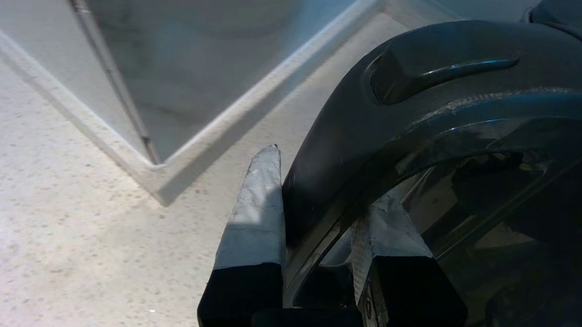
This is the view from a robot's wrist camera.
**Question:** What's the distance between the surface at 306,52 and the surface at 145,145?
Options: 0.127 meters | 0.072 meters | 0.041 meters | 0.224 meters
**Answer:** 0.224 meters

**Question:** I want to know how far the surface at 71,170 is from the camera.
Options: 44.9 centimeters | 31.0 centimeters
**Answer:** 31.0 centimeters

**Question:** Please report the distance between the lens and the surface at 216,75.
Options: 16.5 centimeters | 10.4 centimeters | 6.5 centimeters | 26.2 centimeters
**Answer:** 26.2 centimeters

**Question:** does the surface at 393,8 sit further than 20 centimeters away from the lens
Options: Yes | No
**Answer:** Yes

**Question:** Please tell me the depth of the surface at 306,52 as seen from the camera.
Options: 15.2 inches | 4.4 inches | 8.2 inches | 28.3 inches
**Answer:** 15.2 inches

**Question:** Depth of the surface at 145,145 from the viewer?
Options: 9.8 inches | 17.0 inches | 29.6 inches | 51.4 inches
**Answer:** 9.8 inches

